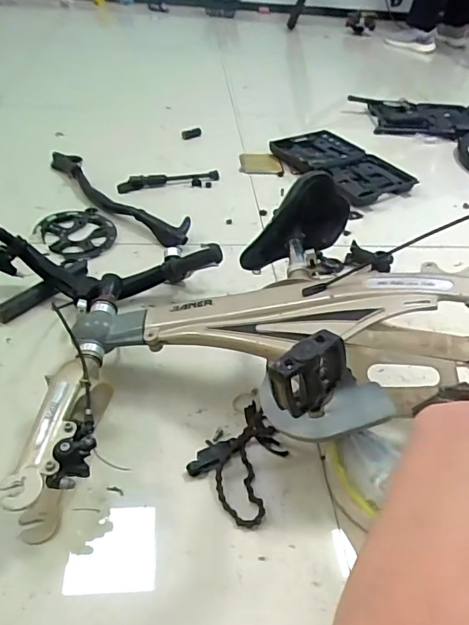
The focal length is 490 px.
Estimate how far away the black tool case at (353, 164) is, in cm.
141.0
